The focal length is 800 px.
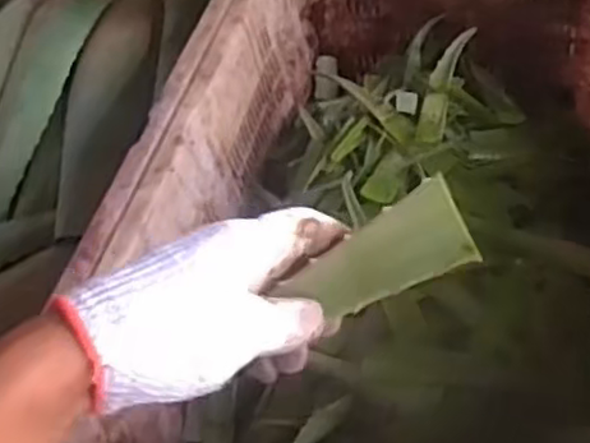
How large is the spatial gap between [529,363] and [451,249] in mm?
396

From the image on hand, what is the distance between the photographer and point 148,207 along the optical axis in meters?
0.793

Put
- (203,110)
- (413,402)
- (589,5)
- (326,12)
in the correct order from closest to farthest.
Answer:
(413,402) → (203,110) → (589,5) → (326,12)

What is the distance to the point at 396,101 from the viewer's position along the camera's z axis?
0.878 m

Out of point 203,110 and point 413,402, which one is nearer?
point 413,402

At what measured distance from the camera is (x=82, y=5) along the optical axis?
3.444 feet

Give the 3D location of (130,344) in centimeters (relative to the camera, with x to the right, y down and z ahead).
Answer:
(-6.4, 4.7, 34.1)

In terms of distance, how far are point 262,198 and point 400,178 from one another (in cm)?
22.5

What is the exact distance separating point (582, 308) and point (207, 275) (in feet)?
1.692

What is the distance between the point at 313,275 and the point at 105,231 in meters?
0.416

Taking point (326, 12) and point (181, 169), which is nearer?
point (181, 169)

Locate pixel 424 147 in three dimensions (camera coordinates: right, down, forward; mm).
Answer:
(138, -79, 840)

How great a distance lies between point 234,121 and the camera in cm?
92.4

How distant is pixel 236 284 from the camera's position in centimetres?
37.3

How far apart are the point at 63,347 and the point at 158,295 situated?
41 mm

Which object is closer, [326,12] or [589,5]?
[589,5]

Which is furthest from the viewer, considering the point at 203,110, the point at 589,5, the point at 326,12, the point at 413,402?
the point at 326,12

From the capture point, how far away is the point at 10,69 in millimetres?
1079

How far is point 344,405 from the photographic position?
774 mm

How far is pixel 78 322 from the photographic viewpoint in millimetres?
340

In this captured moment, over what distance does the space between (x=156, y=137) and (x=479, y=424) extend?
0.420 meters

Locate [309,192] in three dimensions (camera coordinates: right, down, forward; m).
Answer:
(0.018, -0.034, 0.893)

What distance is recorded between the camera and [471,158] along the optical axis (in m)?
0.873
